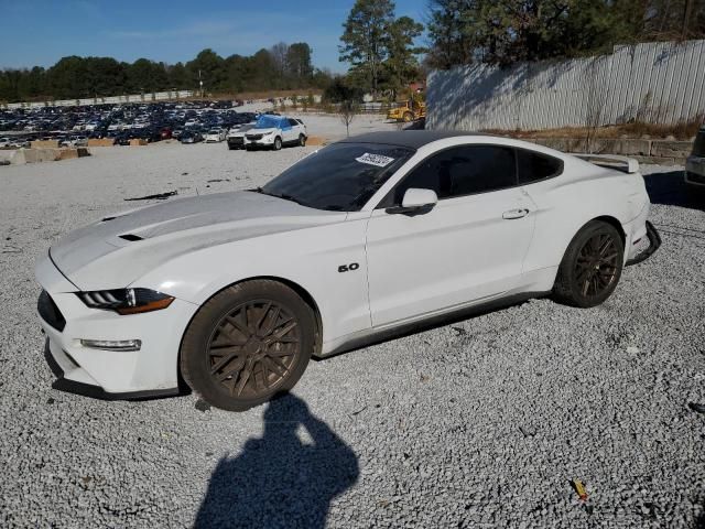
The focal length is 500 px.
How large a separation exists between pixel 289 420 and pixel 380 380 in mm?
666

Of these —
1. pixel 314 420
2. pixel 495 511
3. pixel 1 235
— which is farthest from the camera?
pixel 1 235

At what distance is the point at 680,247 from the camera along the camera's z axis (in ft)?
18.5

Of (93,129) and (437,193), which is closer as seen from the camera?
(437,193)

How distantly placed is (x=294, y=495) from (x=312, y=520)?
175mm

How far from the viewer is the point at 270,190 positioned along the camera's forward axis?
392cm

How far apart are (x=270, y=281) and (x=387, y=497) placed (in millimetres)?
1250

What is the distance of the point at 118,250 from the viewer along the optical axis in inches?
110

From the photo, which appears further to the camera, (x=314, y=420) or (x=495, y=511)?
(x=314, y=420)

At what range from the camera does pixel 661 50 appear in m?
13.5

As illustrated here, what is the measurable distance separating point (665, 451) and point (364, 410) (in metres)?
1.55

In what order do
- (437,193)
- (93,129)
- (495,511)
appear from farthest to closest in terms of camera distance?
(93,129) → (437,193) → (495,511)

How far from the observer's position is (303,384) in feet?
10.4

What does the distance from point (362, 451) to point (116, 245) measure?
1.80 metres

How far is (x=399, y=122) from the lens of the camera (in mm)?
35094

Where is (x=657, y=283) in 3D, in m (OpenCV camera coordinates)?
(2.81, 0.18, 4.63)

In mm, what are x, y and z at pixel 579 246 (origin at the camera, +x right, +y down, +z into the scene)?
(1770, -141, 3904)

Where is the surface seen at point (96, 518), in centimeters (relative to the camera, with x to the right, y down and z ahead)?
(-111, 110, 217)

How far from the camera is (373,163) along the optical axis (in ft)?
11.4

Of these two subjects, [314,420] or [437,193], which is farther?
[437,193]

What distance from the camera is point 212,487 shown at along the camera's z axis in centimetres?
235

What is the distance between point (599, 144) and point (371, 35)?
62.0m

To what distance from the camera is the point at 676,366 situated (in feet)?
10.7
